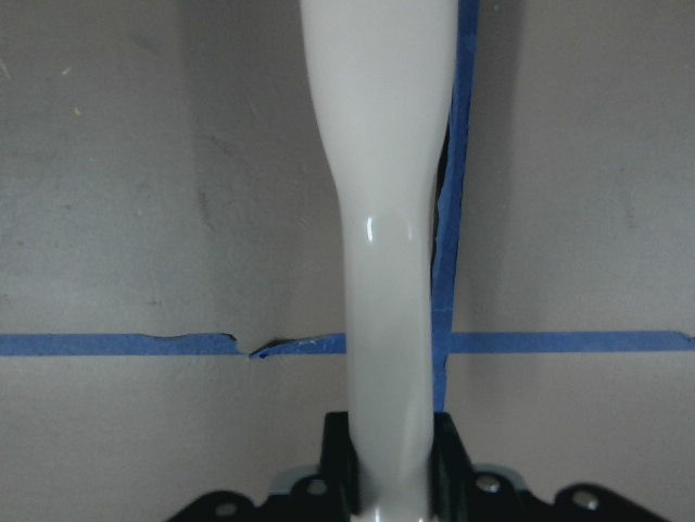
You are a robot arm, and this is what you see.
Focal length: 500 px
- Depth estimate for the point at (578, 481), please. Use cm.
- About 23.9 centimeters
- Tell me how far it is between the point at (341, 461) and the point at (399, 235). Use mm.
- About 60 millimeters
